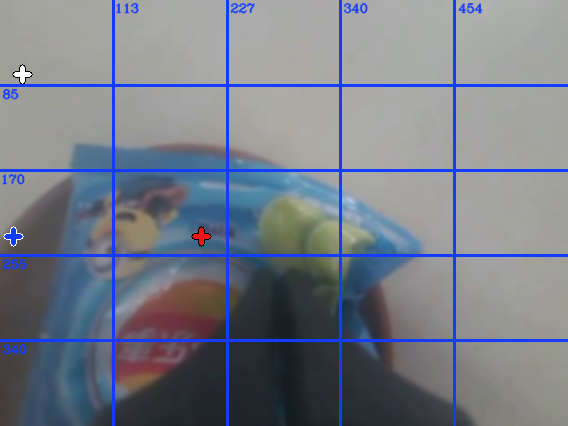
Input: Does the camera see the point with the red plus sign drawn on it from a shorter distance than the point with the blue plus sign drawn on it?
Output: yes
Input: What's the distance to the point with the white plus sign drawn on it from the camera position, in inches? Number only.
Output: 8.8
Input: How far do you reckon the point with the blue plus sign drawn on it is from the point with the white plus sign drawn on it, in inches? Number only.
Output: 3.9
